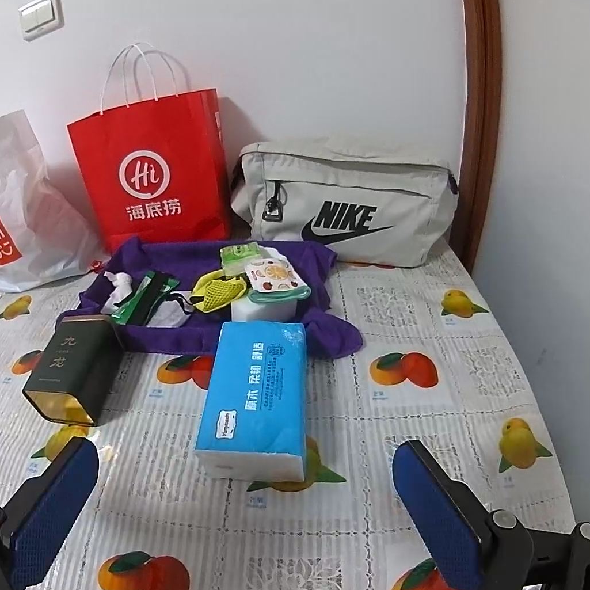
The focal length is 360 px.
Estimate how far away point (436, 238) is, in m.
0.508
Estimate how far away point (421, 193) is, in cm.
46.4
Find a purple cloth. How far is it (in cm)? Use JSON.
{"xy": [320, 326], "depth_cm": 39.4}
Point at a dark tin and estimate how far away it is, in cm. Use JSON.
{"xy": [72, 372], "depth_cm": 33.9}
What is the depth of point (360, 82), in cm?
48.5
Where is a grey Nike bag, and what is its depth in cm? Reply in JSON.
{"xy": [346, 202], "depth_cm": 48.3}
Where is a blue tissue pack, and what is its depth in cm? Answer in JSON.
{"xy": [257, 392], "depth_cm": 30.5}
